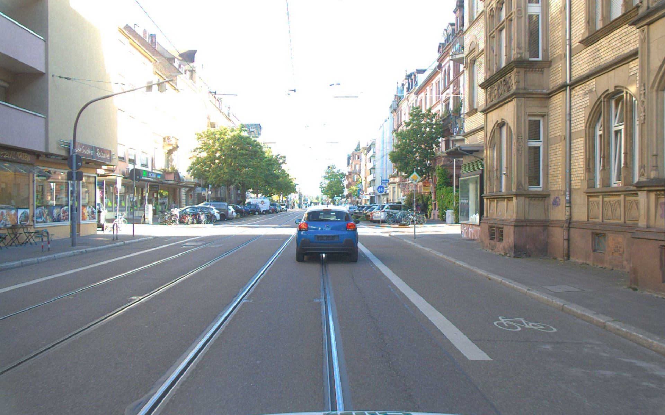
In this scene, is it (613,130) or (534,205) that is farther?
(534,205)

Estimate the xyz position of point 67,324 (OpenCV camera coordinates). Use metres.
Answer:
(-3.49, 1.49, 7.23)

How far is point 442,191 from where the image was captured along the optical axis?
4725cm

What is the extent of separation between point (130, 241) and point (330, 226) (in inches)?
507

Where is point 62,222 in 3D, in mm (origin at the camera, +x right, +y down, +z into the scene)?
(-11819, 744, 23978)

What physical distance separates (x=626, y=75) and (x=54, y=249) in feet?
58.7

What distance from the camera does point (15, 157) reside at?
19730 millimetres

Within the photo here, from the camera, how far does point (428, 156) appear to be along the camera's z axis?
52.2 metres

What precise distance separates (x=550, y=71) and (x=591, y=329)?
10879 mm

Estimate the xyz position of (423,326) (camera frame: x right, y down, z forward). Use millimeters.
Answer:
(1095, 1499, 7147)

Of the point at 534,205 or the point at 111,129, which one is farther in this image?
the point at 111,129

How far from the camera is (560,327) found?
7354 millimetres

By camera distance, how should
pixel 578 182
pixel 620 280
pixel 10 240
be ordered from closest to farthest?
1. pixel 620 280
2. pixel 578 182
3. pixel 10 240

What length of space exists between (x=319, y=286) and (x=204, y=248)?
10.2 metres

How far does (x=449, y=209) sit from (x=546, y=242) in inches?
1104

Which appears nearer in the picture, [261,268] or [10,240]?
[261,268]

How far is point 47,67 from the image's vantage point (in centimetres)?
2106

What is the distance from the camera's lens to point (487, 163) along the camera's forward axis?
1934cm

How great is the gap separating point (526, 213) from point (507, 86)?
12.6 feet

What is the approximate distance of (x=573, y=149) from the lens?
15.2m

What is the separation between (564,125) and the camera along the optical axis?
15519 millimetres

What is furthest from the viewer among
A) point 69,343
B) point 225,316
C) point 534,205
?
point 534,205

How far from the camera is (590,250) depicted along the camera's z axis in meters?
14.1
